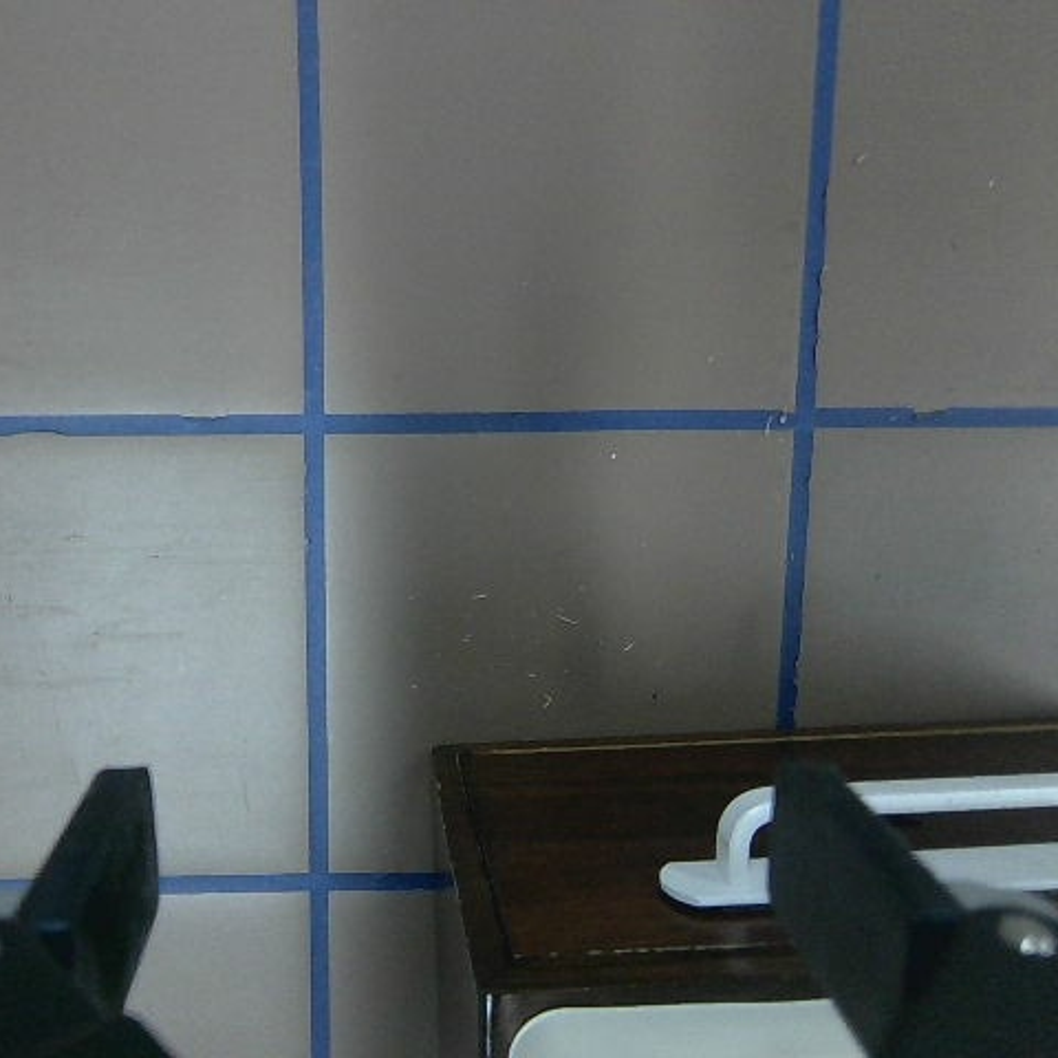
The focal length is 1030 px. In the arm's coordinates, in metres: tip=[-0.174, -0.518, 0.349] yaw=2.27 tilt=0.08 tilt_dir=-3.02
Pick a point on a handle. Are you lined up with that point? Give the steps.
Handle: at (730, 880)
Going straight down, the gripper lands at: (399, 504)
Offset right in the image: about 0.106 m
Offset up in the image: about -0.111 m
Image right, in the arm's axes = (cos(yaw), sin(yaw)) = (cos(2.27), sin(2.27)) = (-0.644, 0.765)
Image up, in the arm's axes = (-sin(yaw), cos(yaw)) = (-0.765, -0.644)
Move = offset right * image right + offset up * image up = 0.106 * (-0.644, 0.765) + (-0.111) * (-0.765, -0.644) = (0.017, 0.153) m
Target = tip + move = (-0.174, -0.518) + (0.017, 0.153) = (-0.157, -0.365) m
Distance to move = sqrt(0.017^2 + 0.153^2) = 0.154 m
Lined up (within 0.02 m)? 0.154 >= 0.02, so no
